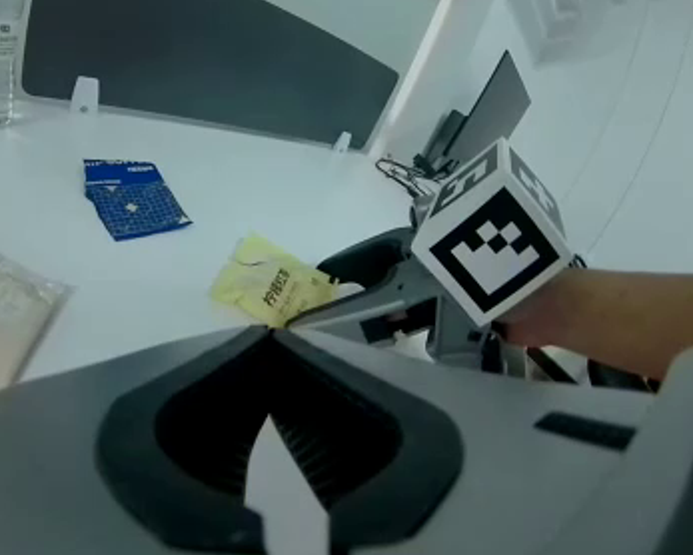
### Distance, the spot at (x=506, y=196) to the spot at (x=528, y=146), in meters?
2.031 m.

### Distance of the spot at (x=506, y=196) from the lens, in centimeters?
14.9 cm.

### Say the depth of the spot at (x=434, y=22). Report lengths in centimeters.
96.6 cm.

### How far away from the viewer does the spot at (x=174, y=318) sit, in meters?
0.195 m.

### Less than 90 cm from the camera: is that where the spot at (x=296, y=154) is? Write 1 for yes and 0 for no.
1

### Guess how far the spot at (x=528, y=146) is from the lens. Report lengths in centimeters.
171.8 cm.

